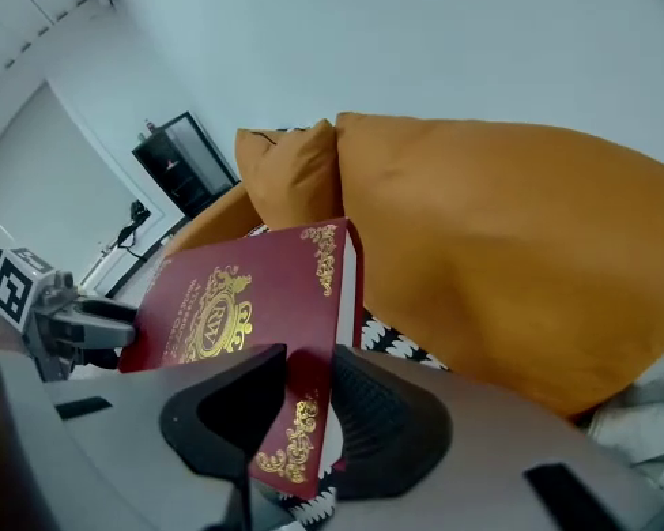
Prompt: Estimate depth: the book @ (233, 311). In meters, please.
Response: 0.130 meters.

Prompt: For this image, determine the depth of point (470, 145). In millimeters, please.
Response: 168 millimeters.

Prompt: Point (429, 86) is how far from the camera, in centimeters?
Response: 23.0 centimeters.

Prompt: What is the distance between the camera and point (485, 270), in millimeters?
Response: 181 millimeters.

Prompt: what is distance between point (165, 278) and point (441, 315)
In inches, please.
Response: 13.0 inches.

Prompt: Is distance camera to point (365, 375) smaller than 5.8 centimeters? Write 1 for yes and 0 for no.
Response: 0

